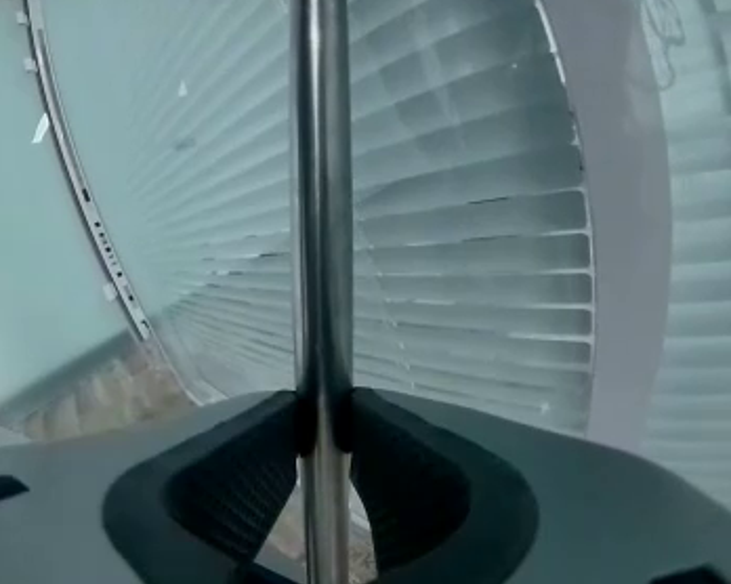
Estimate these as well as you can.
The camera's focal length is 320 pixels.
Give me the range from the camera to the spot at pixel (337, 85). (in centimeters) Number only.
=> 8
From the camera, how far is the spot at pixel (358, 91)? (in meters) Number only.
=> 0.17
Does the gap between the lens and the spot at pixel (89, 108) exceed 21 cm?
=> yes
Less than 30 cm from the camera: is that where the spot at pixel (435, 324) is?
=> yes
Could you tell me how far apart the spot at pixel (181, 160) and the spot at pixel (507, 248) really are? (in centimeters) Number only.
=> 38
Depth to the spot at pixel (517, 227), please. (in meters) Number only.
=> 0.17
